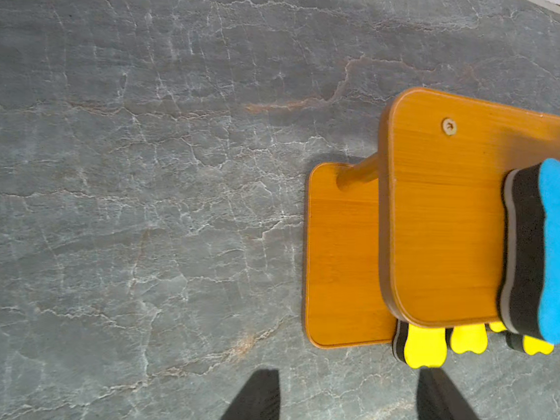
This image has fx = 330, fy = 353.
The estimated depth of the spot at pixel (18, 232) from the camera is 24 cm.
Between the spot at pixel (500, 225) and the spot at pixel (45, 51), the nearer to the camera turns out to be the spot at pixel (500, 225).
The depth gap between the spot at pixel (500, 261) and the farther spot at pixel (136, 63) is 13 cm.
Between the spot at pixel (2, 359) and the spot at pixel (507, 7), the one lying at greater depth is the spot at pixel (507, 7).
